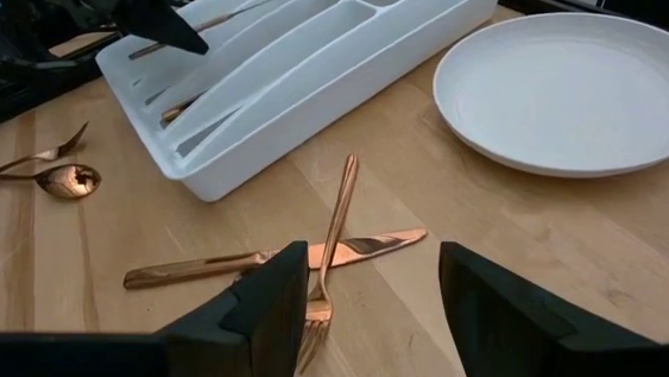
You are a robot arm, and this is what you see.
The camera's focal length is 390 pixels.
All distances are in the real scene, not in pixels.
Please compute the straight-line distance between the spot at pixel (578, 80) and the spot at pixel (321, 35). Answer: 252mm
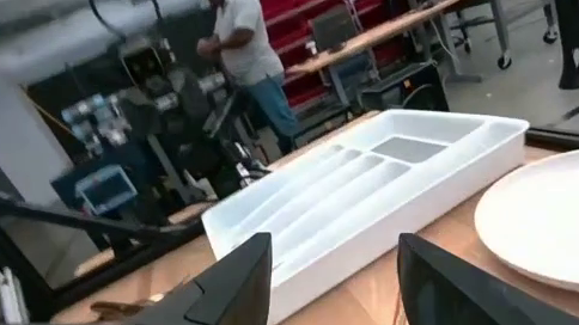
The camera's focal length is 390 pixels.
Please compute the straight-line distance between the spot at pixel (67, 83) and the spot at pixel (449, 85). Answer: 3863mm
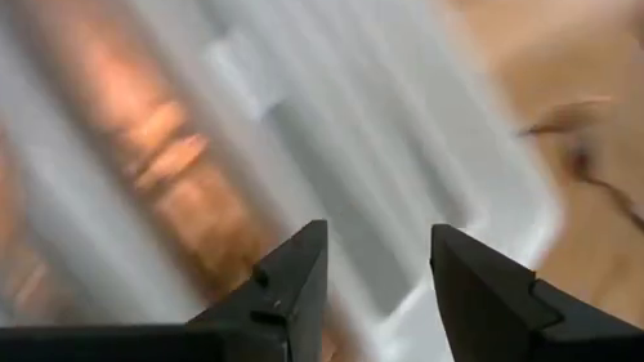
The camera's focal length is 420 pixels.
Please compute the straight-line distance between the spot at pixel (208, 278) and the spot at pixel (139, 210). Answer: 41mm
